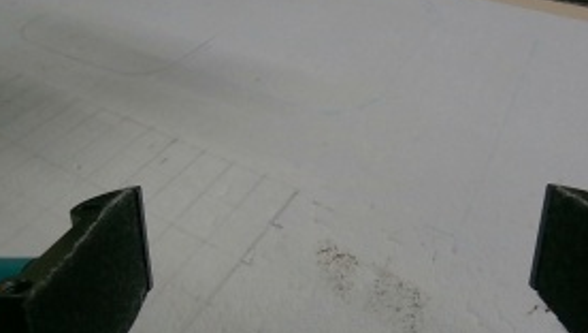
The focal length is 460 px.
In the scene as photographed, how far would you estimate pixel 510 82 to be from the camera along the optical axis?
0.293m

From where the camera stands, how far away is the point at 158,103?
28.3 centimetres

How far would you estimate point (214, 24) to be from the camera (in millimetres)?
357

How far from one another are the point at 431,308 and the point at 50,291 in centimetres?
14.9

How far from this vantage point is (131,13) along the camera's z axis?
0.374 metres

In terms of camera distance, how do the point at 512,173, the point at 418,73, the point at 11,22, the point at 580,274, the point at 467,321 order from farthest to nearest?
the point at 11,22
the point at 418,73
the point at 512,173
the point at 467,321
the point at 580,274

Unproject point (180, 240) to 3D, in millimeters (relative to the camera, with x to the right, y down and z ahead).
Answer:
(-51, 33, 206)

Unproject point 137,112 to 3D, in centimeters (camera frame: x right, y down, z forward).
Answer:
(-9.3, -3.2, 27.6)

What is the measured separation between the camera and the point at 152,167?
241 millimetres

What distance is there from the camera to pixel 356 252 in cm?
19.9

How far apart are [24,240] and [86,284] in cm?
15.9

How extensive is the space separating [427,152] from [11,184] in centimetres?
21.5

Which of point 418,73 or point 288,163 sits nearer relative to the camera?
point 288,163

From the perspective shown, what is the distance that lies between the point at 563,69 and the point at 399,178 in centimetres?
15.7

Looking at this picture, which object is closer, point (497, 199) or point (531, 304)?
point (531, 304)

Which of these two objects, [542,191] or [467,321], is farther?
[542,191]

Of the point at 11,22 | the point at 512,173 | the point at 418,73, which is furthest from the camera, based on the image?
the point at 11,22

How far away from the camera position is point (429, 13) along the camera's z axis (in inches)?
14.31

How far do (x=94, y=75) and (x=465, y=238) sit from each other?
0.817ft

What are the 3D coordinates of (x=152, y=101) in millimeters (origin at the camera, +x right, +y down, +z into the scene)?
(-86, -39, 285)

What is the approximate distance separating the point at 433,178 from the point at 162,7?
267mm

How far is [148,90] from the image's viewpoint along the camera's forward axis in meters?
0.294

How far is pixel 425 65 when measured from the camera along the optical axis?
12.16 inches
